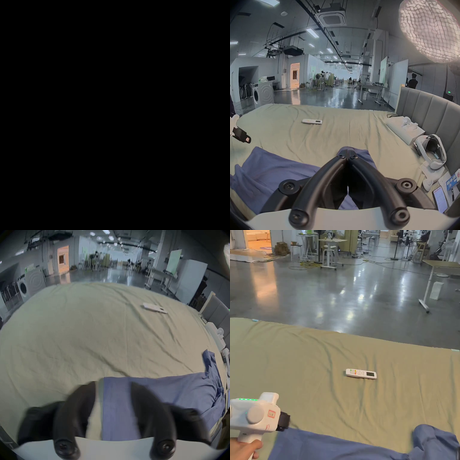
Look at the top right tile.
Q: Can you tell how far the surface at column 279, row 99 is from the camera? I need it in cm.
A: Looks like 339.8cm.
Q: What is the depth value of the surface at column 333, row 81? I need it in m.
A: 6.463m.
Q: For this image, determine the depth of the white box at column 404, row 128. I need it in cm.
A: Looks like 50.4cm.
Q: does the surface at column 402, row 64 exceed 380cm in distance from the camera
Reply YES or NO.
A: NO
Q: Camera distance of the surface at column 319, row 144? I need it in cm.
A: Approximately 42.7cm.
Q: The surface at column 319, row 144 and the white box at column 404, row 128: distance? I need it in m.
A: Somewhere around 0.564m.
